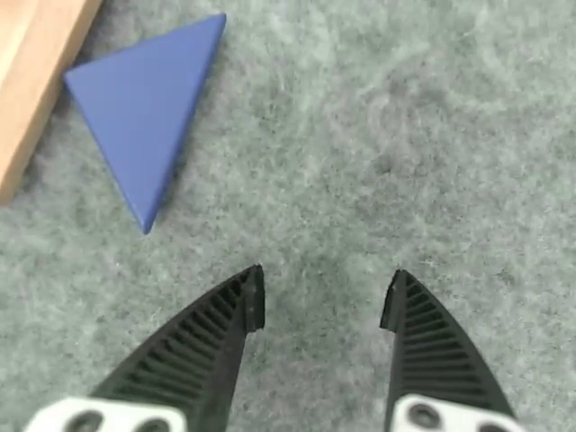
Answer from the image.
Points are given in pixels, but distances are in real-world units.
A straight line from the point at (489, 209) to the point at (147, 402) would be 5.1 inches long.
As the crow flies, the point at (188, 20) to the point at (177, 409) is 4.2 inches.
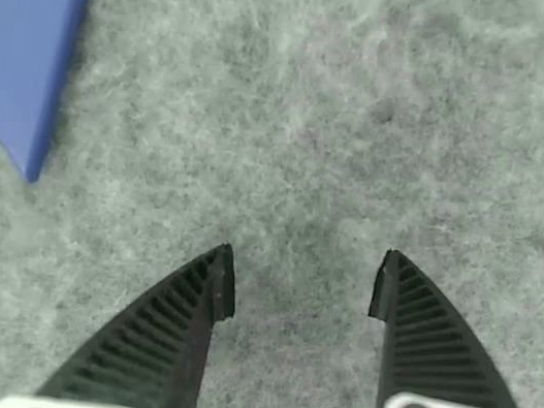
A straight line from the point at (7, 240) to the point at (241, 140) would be 2.6 inches long.
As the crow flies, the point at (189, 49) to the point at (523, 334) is 5.2 inches.
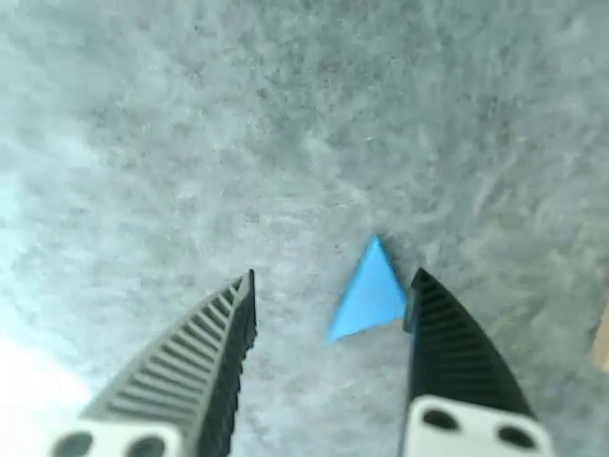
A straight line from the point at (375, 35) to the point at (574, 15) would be 2.3 inches long.
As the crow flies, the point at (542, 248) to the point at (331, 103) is 3.8 inches.
